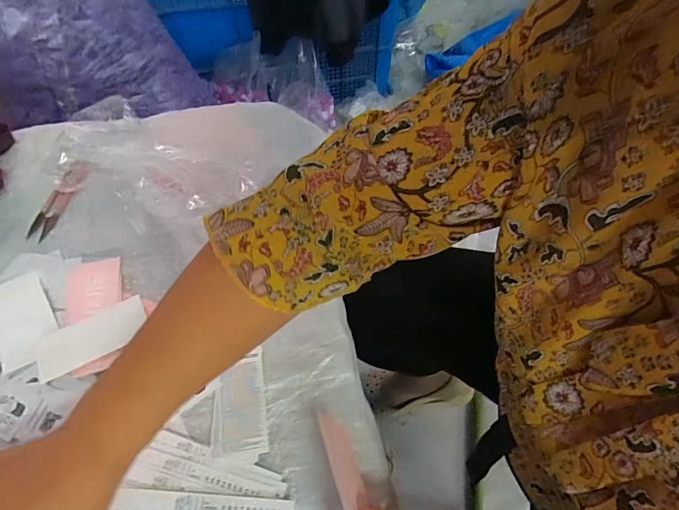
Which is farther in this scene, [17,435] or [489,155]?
[17,435]

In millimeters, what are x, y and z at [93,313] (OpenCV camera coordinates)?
(-227, 54, 396)

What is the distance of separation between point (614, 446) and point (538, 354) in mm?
66

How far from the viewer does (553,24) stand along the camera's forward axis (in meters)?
0.194

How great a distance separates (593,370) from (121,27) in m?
0.991

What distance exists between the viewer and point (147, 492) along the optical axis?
1.051 feet

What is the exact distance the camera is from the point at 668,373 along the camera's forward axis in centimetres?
21.0

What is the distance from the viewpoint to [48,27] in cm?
76.2

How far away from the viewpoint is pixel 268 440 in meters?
0.346

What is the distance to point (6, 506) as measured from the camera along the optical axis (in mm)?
247

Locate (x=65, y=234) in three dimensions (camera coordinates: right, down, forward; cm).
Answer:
(-29.1, -2.1, 45.6)

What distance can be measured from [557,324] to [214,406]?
0.884ft

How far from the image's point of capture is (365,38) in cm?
121.7

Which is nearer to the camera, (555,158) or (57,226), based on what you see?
(555,158)

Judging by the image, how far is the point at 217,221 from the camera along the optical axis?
291 millimetres

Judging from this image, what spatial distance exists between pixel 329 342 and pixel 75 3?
83.4cm

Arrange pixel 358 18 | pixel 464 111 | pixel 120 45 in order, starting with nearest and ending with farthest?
1. pixel 464 111
2. pixel 120 45
3. pixel 358 18

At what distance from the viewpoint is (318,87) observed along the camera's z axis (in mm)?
1204

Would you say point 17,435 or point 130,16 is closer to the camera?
point 17,435

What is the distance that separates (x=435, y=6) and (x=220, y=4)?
861 millimetres

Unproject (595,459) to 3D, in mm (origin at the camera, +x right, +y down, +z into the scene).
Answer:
(163, 130, 273)

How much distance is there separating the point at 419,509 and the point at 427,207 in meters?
0.708

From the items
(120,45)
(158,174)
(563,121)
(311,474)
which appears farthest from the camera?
(120,45)
